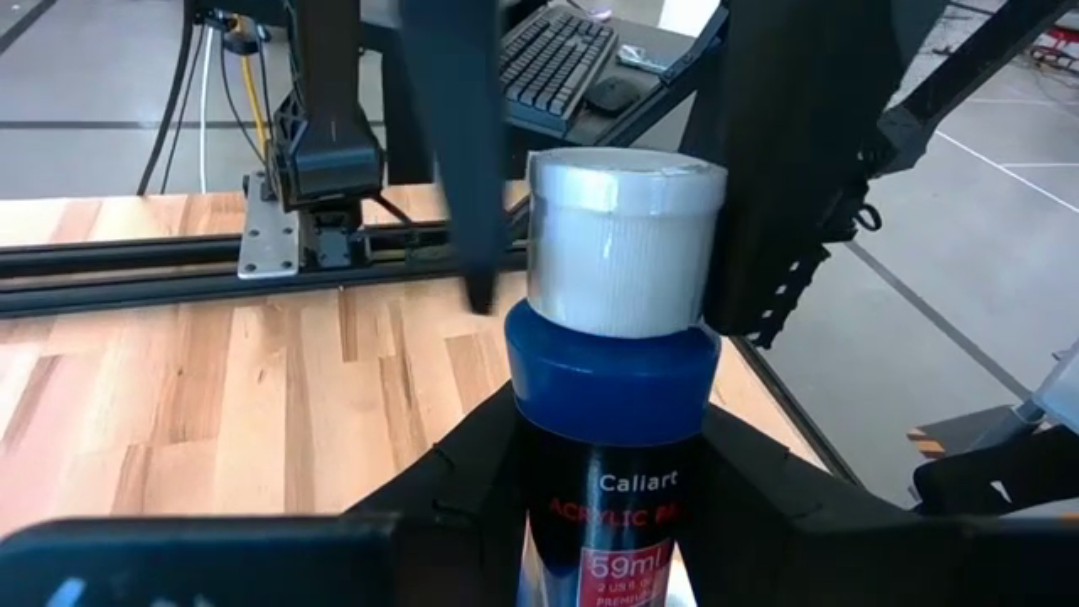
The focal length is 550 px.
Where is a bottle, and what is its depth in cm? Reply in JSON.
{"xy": [612, 348], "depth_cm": 7.3}
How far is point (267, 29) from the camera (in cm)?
87.4
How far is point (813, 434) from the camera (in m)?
0.466
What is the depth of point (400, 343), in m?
0.479
